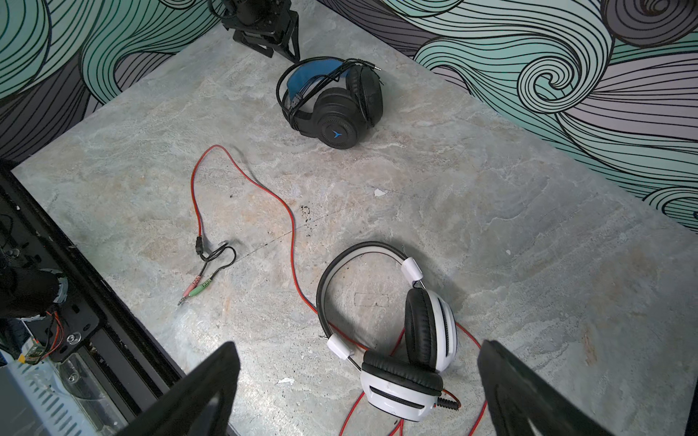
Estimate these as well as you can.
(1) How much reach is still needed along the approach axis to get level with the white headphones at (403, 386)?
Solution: Around 10.2 cm to go.
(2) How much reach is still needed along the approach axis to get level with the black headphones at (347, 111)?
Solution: Around 37.6 cm to go.
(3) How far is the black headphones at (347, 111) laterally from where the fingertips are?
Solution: Something like 1.3 cm left.
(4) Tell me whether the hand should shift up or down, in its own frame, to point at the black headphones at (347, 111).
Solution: It's up in the gripper's frame.
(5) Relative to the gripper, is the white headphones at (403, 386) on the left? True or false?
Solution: false
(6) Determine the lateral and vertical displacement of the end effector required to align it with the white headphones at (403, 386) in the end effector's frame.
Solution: Move the gripper 5.2 cm right and 19.8 cm down.
